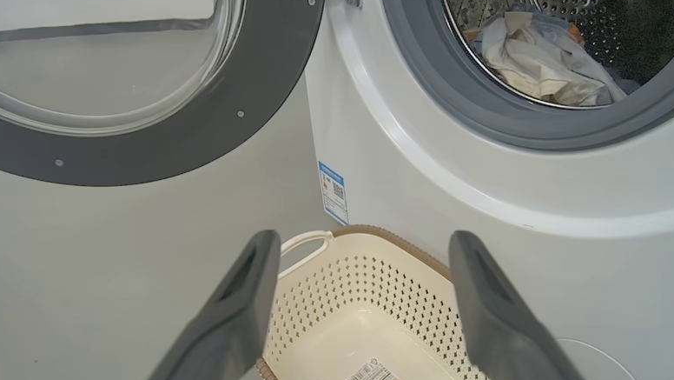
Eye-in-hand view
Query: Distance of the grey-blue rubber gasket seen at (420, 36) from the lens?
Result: 0.434 meters.
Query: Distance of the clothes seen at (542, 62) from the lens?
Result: 0.465 meters.
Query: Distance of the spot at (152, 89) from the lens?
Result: 0.429 meters.
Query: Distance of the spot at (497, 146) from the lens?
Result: 0.407 meters.
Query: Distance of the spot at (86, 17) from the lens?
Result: 0.357 meters.
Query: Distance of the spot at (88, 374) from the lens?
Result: 0.560 meters.
